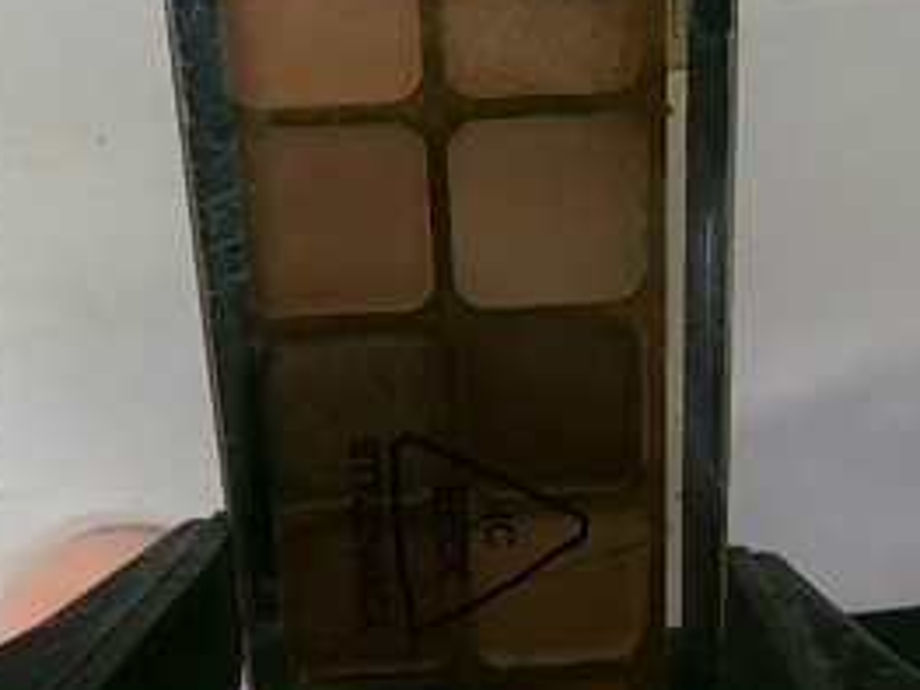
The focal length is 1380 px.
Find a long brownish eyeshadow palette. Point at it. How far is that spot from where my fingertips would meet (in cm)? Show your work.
Where the fingertips would meet: pixel (479, 569), depth ~ 14.9 cm
Long brownish eyeshadow palette: pixel (453, 61), depth ~ 12.8 cm
Ahead = object depth - fingertip depth = 12.8 - 14.9 = -2.1 cm
Right of the fingertips ~ -0.2 cm
Down from the fingertips ~ -5.0 cm
Total distance = sqrt(ahead**2 + right**2 + down**2) = sqrt((-2.1)**2 + (-0.2)**2 + (-5.0)**2) = 5.4 cm
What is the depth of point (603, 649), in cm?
15.0
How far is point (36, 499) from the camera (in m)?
0.310
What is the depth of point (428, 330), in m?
0.137
